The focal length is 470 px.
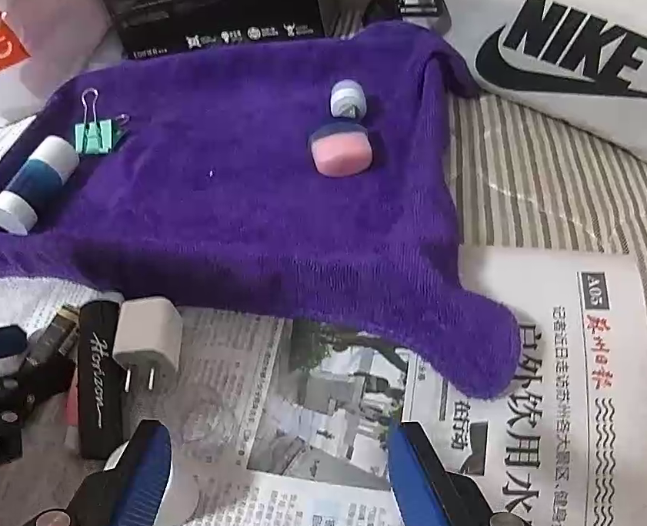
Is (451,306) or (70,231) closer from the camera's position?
(451,306)

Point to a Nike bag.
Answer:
[617,18]

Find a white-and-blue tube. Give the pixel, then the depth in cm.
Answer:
(36,183), 29.8 cm

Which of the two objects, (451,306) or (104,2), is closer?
(451,306)

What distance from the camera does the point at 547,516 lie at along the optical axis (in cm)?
14.8

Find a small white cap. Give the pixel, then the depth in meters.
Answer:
[348, 98], 0.295 meters

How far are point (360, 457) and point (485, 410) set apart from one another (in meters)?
0.056

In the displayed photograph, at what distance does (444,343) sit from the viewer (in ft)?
0.606

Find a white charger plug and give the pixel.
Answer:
[148,343]

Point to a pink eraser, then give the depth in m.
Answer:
[341, 154], 0.265 m

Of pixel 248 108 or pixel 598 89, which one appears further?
pixel 248 108

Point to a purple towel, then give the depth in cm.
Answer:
(240,202), 27.7 cm

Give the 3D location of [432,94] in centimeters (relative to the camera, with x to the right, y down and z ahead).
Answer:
(6.7, -10.3, 27.0)

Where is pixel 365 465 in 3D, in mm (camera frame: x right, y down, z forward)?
(18, 80, 176)

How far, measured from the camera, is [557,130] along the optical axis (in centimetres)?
28.9

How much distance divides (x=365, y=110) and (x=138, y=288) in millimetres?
181

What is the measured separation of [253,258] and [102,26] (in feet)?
1.249

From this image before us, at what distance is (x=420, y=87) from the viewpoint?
11.64 inches

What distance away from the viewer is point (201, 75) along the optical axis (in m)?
0.360

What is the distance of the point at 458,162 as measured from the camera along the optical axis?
28.0cm

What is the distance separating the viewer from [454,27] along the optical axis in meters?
0.285

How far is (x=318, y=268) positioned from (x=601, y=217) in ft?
0.558

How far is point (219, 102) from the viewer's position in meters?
0.356
